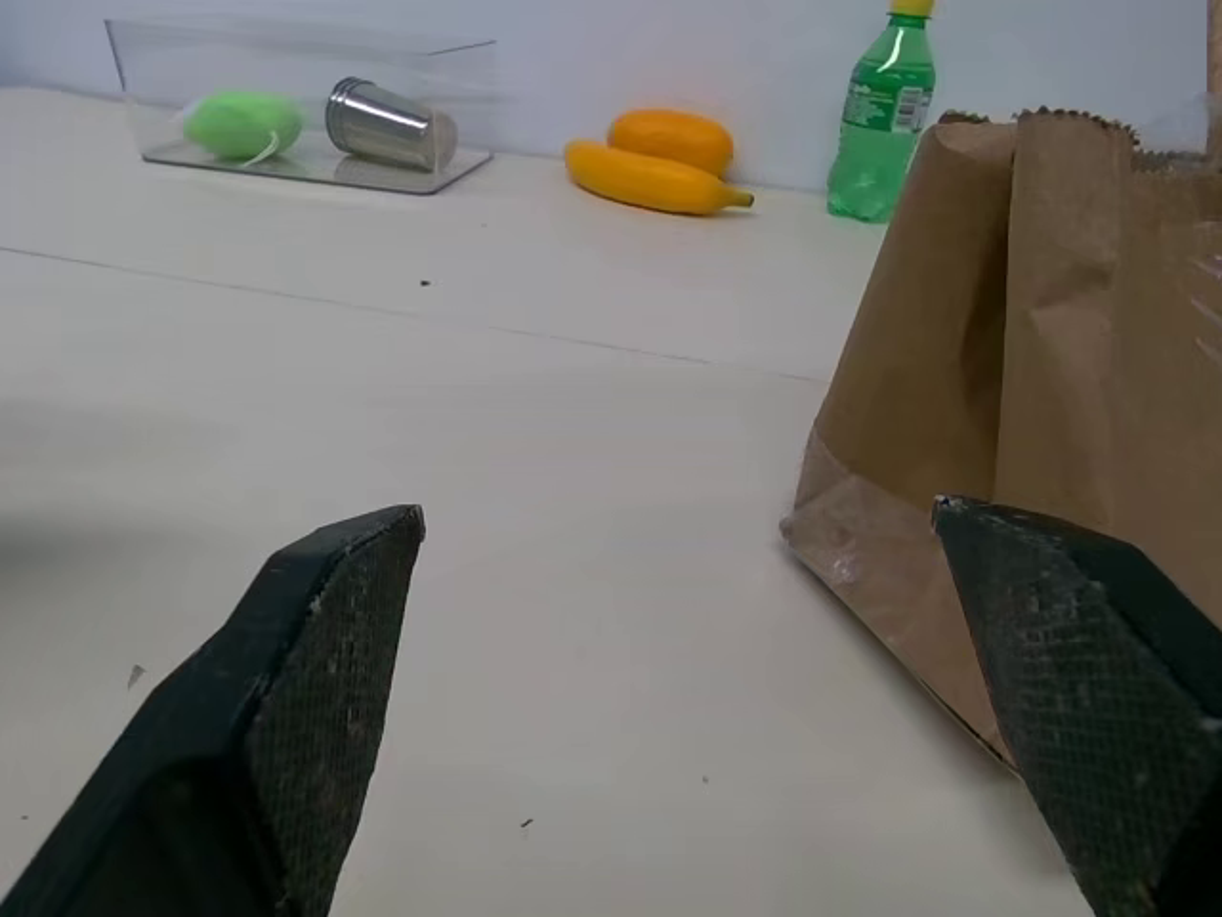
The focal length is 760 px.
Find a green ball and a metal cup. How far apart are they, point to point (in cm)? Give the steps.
Green ball: at (235, 125), depth ≈ 55.1 cm
Metal cup: at (379, 125), depth ≈ 58.1 cm
Offset across the image ≈ 9.8 cm
Depth offset = 58.1 - 55.1 = 3.0 cm
Straight-line distance = √(offset across the image² + depth offset²) = √(9.8² + 3.0²) = 10.2 cm
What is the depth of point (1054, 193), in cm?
13.7
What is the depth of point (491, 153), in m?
0.686
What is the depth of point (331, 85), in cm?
58.9
